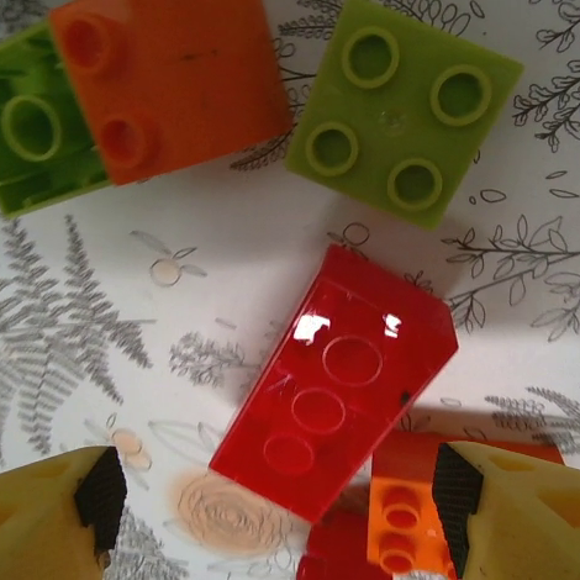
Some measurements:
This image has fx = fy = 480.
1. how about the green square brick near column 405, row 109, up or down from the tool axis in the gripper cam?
In this camera frame, the fingers aim at the green square brick near column 405, row 109 once they move up.
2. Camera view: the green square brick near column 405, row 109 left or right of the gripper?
From the hand's current position, the green square brick near column 405, row 109 is to the right.
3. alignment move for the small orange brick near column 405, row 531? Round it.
To center the small orange brick near column 405, row 531 on the tool axis, the gripper moves 0.03 metres right and 0.03 metres down.
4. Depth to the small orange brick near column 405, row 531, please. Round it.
The depth of the small orange brick near column 405, row 531 is 0.12 metres.
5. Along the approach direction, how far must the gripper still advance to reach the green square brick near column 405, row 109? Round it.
To be level with the green square brick near column 405, row 109, the gripper must still advance 0.02 metres.
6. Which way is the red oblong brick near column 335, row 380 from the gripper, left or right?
The side of the gripper that the red oblong brick near column 335, row 380 is on is the right.
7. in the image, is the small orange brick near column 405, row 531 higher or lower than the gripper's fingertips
In the image, the small orange brick near column 405, row 531 appears lower than the gripper's fingertips.
